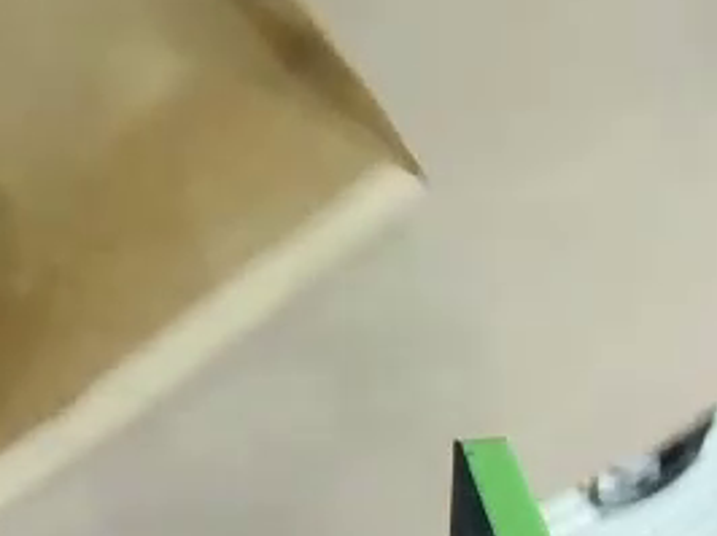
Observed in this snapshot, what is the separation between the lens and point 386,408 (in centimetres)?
38.7

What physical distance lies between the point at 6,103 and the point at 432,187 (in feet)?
0.473

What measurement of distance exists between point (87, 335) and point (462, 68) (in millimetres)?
147

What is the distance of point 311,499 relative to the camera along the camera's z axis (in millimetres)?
405

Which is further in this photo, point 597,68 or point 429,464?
point 429,464

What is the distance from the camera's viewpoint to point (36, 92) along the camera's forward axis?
267 millimetres

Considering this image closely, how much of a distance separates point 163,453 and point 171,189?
0.134m

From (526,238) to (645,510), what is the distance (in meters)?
0.463

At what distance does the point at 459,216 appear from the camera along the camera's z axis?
345 mm

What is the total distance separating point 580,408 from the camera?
42.8 cm

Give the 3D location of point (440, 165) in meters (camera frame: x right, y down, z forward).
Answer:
(0.028, -0.034, 0.329)

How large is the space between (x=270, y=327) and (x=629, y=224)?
14.5 centimetres

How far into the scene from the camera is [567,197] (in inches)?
14.01

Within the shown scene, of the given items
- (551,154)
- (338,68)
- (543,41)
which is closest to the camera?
(338,68)

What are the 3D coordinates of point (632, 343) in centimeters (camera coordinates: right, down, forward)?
(11.9, 3.3, 41.5)

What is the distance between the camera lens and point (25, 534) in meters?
0.367

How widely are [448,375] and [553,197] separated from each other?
0.273 ft

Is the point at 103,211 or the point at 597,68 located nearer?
the point at 103,211

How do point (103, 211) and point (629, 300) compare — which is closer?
point (103, 211)

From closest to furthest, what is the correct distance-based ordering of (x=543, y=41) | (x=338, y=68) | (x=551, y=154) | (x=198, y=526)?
(x=338, y=68), (x=543, y=41), (x=551, y=154), (x=198, y=526)

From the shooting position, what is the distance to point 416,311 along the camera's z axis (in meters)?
0.363

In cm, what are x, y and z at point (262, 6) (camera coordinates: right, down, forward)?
(-2.6, -7.5, 27.5)

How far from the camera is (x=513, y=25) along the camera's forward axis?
307mm
